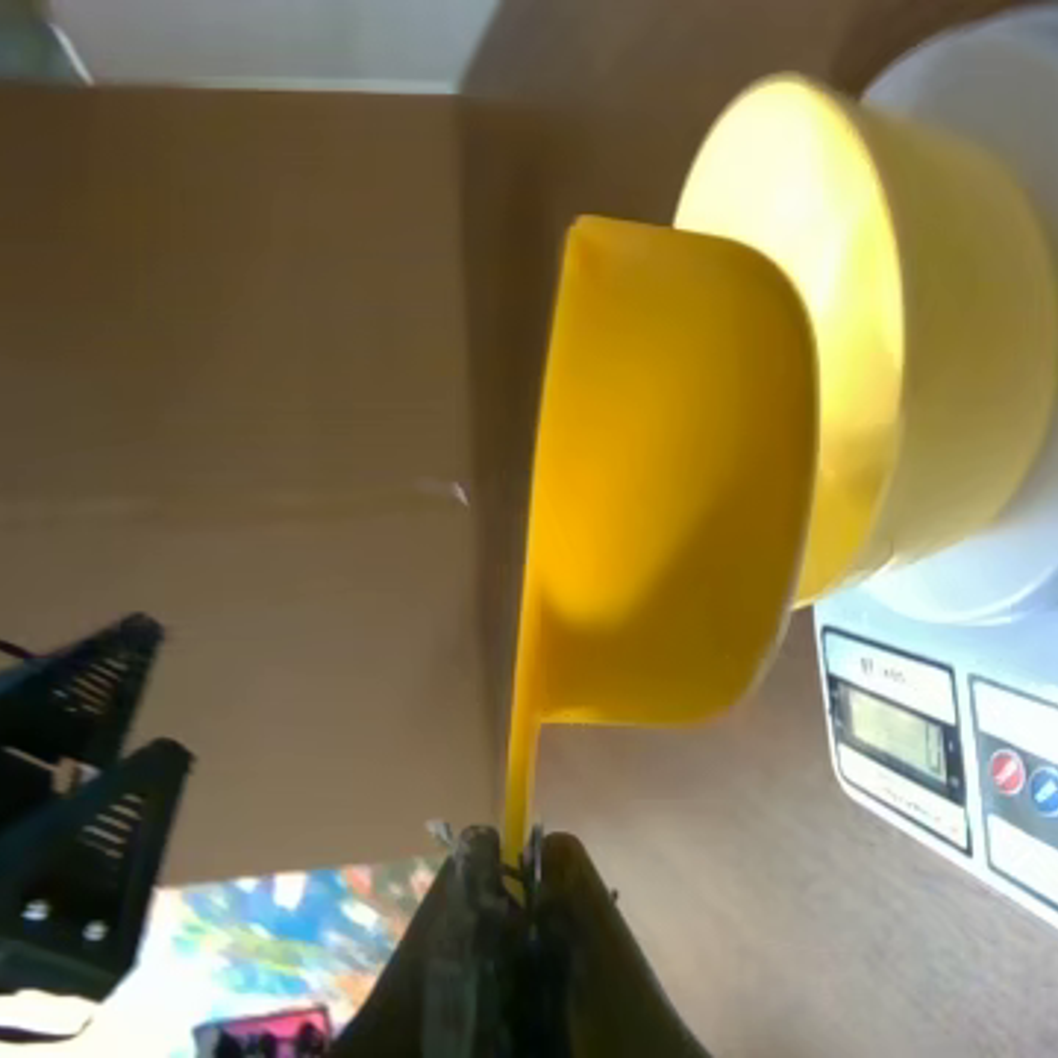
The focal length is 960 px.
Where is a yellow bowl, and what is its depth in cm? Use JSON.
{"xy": [883, 210], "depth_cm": 17.0}
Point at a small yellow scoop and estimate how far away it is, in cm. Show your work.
Pixel: (674, 439)
Opposite edges: (530, 534), (799, 568)
Span in the image = sqrt((799 - 530)^2 + (568 - 534)^2) = 271 px
Actual span: about 2.9 cm
Depth = focal length * actual span / span in the image = 960 * 2.9 / 271 = 10.3 cm
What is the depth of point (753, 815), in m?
0.435
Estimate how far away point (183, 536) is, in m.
0.970
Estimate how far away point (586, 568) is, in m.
0.097
